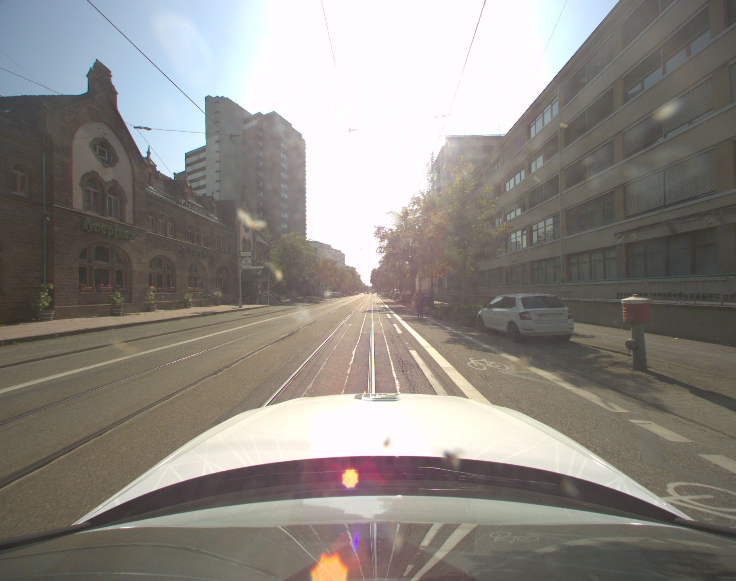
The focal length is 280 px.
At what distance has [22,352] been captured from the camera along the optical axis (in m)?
7.59

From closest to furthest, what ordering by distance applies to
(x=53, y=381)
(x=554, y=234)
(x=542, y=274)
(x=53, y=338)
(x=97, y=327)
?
(x=53, y=381), (x=53, y=338), (x=97, y=327), (x=554, y=234), (x=542, y=274)

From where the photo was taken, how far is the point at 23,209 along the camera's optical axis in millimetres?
11979

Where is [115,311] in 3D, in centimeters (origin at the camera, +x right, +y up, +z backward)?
(-1407, -122, -1505)

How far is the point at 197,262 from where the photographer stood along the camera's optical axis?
2394 centimetres

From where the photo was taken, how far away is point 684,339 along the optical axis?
7.63m

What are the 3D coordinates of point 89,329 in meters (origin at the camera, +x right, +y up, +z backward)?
(-11.05, -1.57, -10.74)

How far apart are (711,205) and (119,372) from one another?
82.7 feet

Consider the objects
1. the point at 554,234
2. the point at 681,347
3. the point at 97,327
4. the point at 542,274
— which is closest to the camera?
the point at 681,347

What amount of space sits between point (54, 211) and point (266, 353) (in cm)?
1446

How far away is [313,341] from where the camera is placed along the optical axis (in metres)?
8.47

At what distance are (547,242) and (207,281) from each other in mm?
33200

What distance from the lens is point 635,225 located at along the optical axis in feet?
61.3

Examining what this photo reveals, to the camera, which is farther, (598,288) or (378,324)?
(598,288)

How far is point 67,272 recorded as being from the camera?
521 inches

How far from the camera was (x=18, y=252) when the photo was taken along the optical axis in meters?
11.7

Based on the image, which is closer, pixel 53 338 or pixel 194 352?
pixel 194 352

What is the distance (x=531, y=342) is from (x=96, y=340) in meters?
14.2

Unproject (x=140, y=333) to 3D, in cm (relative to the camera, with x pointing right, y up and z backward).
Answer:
(-928, -176, -1100)

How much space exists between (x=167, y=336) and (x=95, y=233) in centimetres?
914

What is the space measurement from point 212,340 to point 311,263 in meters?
32.7

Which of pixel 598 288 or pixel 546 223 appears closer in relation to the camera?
pixel 598 288

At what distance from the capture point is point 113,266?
15.7 meters
